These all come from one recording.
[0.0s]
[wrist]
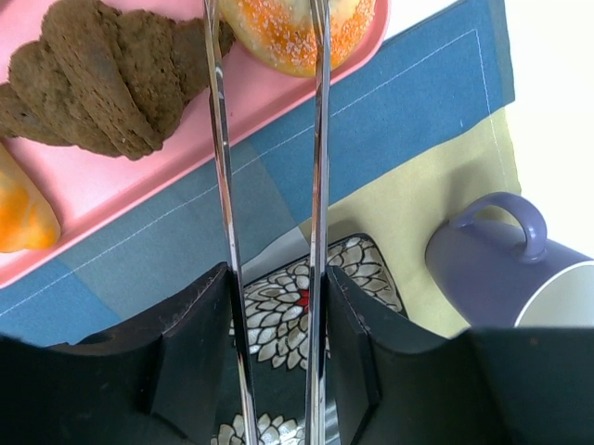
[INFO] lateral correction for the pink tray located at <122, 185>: Left: 9.5 centimeters.
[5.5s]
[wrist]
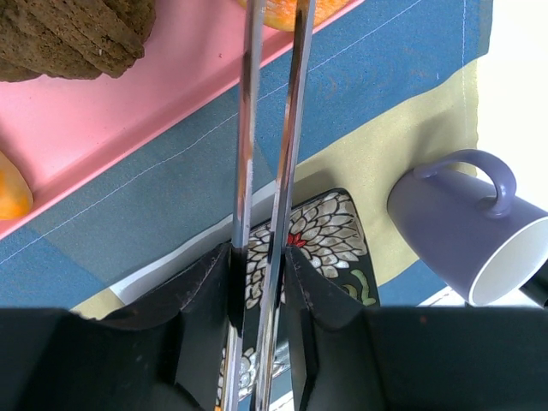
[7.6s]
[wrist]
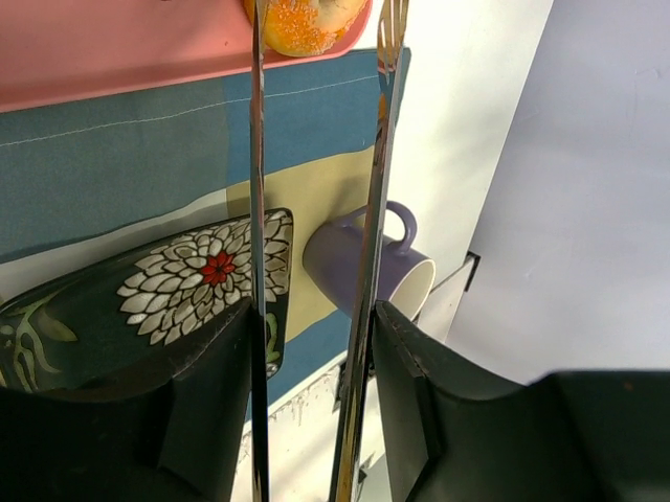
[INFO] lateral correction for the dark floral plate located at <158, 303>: Left.
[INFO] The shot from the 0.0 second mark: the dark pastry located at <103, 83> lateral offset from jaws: Left: 7.6 centimeters.
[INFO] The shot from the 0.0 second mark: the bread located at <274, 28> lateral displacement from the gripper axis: Left: 0.4 centimeters.
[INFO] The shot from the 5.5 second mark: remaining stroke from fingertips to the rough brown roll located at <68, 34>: 4.0 centimeters.
